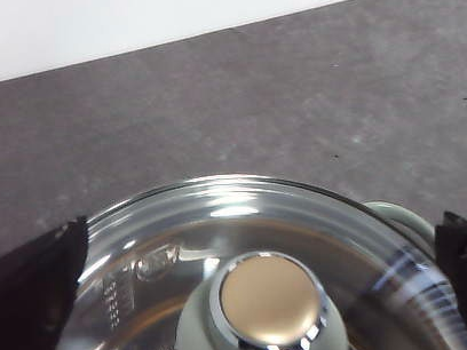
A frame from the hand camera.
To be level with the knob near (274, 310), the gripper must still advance 4.5cm.
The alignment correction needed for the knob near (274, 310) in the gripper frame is 0.3cm to the right and 6.3cm down.
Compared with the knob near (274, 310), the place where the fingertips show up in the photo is higher.
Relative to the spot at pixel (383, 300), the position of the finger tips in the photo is higher.
